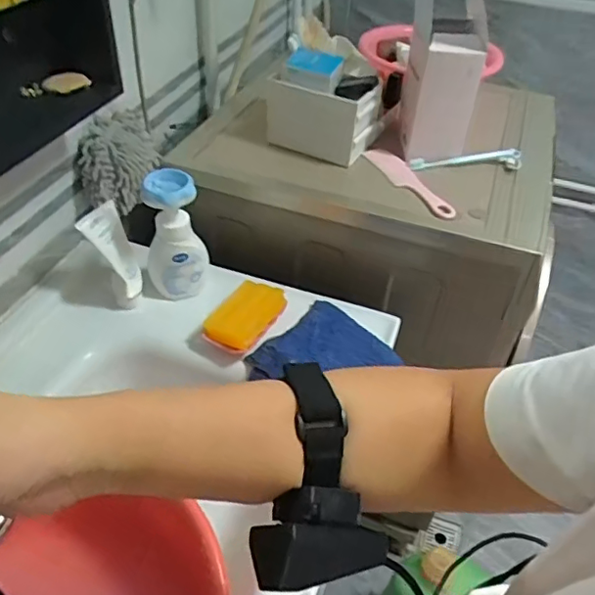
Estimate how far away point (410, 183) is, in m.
0.885
